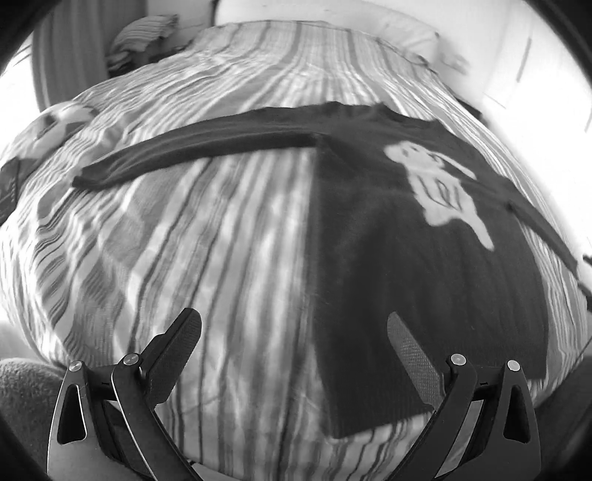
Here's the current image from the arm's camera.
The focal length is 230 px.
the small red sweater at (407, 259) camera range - 7.2 inches.
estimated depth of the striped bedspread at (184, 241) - 6.8 inches.
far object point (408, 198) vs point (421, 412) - Point (408, 198).
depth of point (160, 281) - 5.8 inches.
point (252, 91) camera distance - 15.2 inches.
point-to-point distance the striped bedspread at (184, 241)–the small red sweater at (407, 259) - 7.5 inches.
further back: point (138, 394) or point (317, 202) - Point (317, 202).
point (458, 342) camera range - 5.7 inches.
